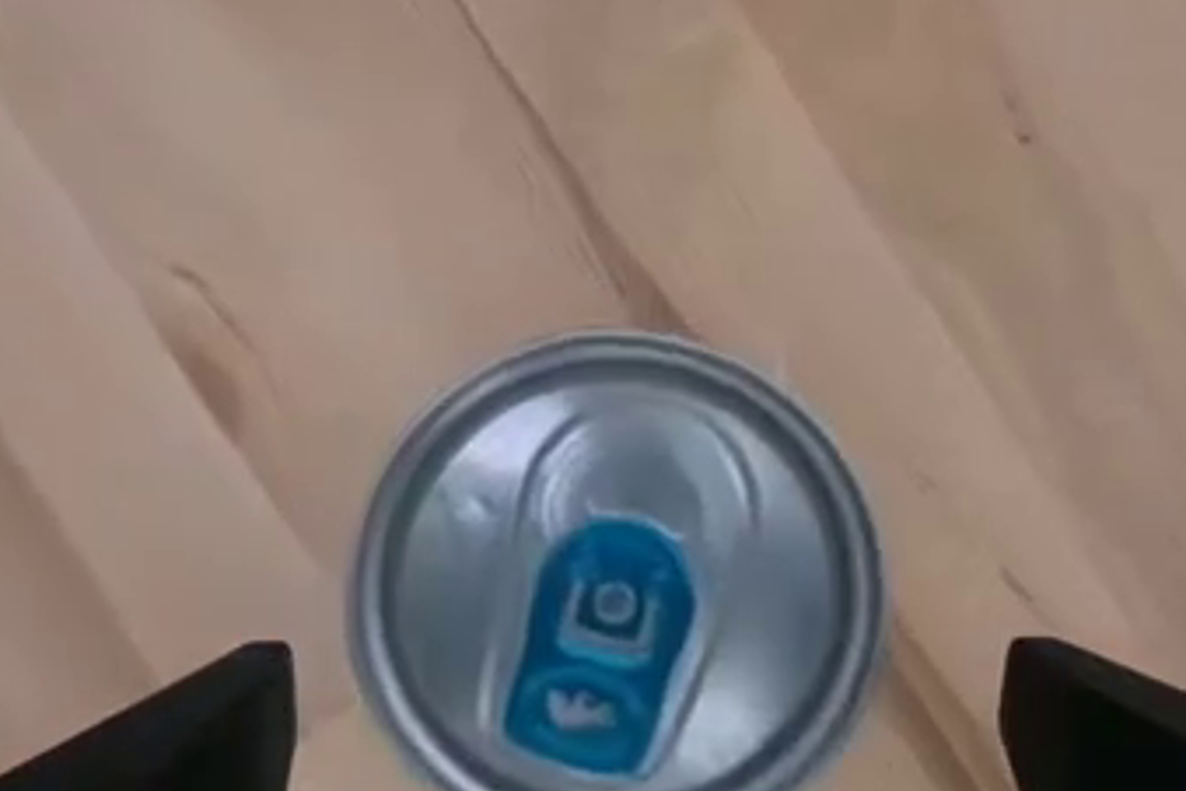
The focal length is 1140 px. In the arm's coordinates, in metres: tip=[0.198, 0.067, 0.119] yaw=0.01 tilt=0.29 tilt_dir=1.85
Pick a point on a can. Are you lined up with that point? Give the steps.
Can: pixel (613, 621)
Going straight down, the gripper lands at: (652, 519)
Offset right in the picture ~ -0.007 m
Offset up in the picture ~ -0.022 m
Picture right, in the arm's axes = (cos(yaw), sin(yaw)) = (cos(0.01), sin(0.01)) = (1.000, 0.010)
Picture up, in the arm's axes = (-sin(yaw), cos(yaw)) = (-0.010, 1.000)
Move = offset right * picture right + offset up * picture up = -0.007 * (1.000, 0.010) + (-0.022) * (-0.010, 1.000) = (-0.007, -0.022) m
Target = tip + move = (0.198, 0.067) + (-0.007, -0.022) = (0.191, 0.045) m
Length of the move = sqrt((-0.007)**2 + (-0.022)**2) = 0.023 m
Lined up (within 0.02 m)? 0.023 >= 0.02, so no
